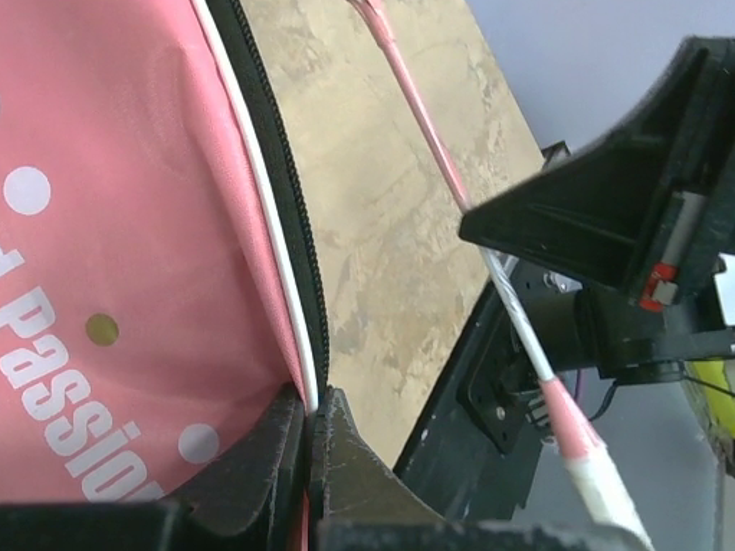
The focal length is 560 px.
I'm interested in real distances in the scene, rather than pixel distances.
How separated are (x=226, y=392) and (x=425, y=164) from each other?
0.348 m

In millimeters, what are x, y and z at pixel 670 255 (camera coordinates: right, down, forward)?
(119, -8, 224)

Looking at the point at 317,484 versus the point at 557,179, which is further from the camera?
the point at 557,179

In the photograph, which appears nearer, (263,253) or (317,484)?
(317,484)

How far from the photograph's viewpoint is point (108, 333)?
12.8cm

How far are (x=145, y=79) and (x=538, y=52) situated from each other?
1.897 feet

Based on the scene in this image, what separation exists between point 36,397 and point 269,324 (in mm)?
56

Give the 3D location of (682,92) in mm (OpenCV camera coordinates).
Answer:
(115, -67, 212)

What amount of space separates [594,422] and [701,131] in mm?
415

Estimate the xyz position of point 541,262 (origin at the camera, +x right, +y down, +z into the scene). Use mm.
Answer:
(80, -6, 262)

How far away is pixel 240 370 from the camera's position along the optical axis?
0.426 ft

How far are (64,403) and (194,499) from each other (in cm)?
6.9

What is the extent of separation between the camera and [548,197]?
0.824 ft

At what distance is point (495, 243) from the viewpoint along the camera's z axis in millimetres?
269

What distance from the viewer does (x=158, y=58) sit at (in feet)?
0.386

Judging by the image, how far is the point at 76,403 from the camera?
125mm

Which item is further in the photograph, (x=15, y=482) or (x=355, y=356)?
(x=355, y=356)

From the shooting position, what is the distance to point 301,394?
0.126 m

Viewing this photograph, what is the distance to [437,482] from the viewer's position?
0.365 metres

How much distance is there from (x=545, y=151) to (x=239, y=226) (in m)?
0.607

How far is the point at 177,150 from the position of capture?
0.405 ft

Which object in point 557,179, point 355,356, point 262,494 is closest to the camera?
point 262,494

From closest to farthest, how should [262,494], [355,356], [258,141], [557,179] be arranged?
[262,494], [258,141], [557,179], [355,356]
